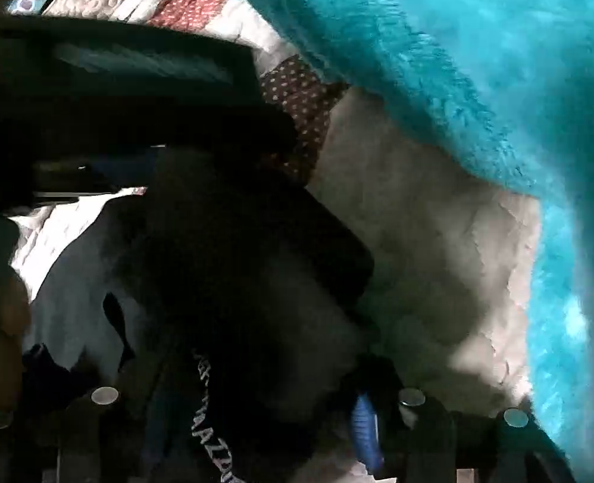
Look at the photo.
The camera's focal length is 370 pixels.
When you look at this photo, can you tell me which of the two, the spot at 502,224 or the spot at 6,430, is positioned farther away from the camera that took it? Use a full sentence. For the spot at 502,224 versus the spot at 6,430, the deeper object is the spot at 502,224.
Check which of the spot at 403,212 and the spot at 494,299 is farther from the camera. Use a full sentence. Between the spot at 403,212 and the spot at 494,299, the object deeper in the scene is the spot at 403,212.
Can you tell how far the spot at 181,414 is from the camera (m)? Use a full sentence. As far as I can tell, the spot at 181,414 is 0.084m from the camera.
Would the spot at 118,25 be more than 0.1m from the camera in this shot? No
camera to the spot at 440,320 distance pls
(in m) Use a full sentence. Relative to the camera, the spot at 440,320 sits at a depth of 0.107m.
